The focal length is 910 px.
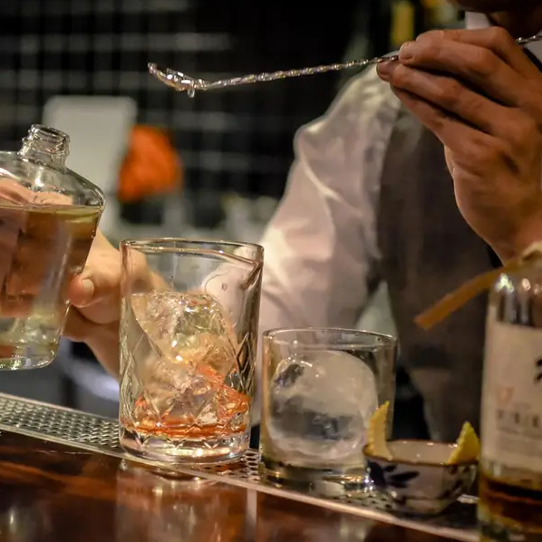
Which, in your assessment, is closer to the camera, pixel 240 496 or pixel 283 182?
pixel 240 496

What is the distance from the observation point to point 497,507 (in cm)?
52

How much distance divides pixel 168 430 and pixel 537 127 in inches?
17.6

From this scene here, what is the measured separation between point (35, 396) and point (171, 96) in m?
1.06

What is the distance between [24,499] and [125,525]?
0.29ft

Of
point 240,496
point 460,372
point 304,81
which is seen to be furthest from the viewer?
point 304,81

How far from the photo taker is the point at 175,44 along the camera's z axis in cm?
290

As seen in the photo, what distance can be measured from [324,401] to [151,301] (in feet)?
0.59

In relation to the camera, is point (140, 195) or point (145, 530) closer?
point (145, 530)

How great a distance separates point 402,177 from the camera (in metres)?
1.31

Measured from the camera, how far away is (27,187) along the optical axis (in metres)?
0.79

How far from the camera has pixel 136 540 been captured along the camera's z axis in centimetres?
54

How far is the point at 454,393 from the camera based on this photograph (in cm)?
127

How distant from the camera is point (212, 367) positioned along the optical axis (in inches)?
29.0

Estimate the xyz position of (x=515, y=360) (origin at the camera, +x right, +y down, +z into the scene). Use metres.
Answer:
(0.14, 0.05, 0.51)

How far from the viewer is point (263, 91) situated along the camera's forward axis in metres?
2.78

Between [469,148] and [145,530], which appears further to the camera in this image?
[469,148]

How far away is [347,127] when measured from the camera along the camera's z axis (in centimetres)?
137

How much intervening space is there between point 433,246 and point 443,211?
0.05m

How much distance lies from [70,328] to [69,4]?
2.30m

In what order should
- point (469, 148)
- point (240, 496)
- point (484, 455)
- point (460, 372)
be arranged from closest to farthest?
point (484, 455)
point (240, 496)
point (469, 148)
point (460, 372)

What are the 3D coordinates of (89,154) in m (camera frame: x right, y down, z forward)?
(-0.60, -0.38, 2.99)

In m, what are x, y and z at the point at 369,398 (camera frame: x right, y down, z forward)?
(0.07, 0.09, 0.66)
